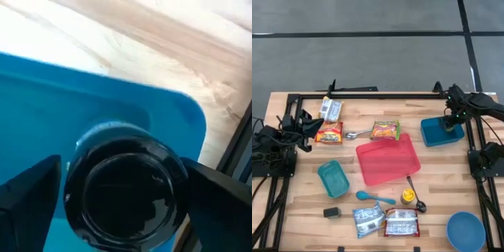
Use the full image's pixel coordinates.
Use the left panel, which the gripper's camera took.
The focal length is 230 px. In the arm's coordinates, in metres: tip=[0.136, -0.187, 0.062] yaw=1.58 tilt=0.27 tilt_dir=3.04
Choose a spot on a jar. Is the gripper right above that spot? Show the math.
Jar: pixel (124, 189)
Spot straight below the gripper: (121, 166)
Error right in the picture ≈ -0.003 m
Error up in the picture ≈ -0.001 m
Picture right, in the arm's axes = (cos(yaw), sin(yaw)) = (cos(1.58), sin(1.58)) = (-0.009, 1.000)
Picture up, in the arm's axes = (-sin(yaw), cos(yaw)) = (-1.000, -0.009)
Move = error right × picture right + error up × picture up = -0.003 × (-0.009, 1.000) + (-0.001) × (-1.000, -0.009) = (0.001, -0.003) m
Target = tip + move = (0.136, -0.187) + (0.001, -0.003) = (0.137, -0.190) m
Length of the move = √(0.001² + (-0.003)²) = 0.003 m
Lined up (within 0.02 m)? 0.003 < 0.02, so yes
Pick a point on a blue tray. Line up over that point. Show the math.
Blue tray: pixel (1, 111)
Spot straight below the gripper: (121, 166)
Error right in the picture ≈ -0.086 m
Error up in the picture ≈ 0.024 m
Picture right, in the arm's axes = (cos(yaw), sin(yaw)) = (cos(1.58), sin(1.58)) = (-0.009, 1.000)
Picture up, in the arm's axes = (-sin(yaw), cos(yaw)) = (-1.000, -0.009)
Move = error right × picture right + error up × picture up = -0.086 × (-0.009, 1.000) + 0.024 × (-1.000, -0.009) = (-0.023, -0.086) m
Target = tip + move = (0.136, -0.187) + (-0.023, -0.086) = (0.113, -0.273) m
Length of the move = √((-0.023)² + (-0.086)²) = 0.089 m
Lined up already (within 0.02 m)? 0.089 ≥ 0.02, so no
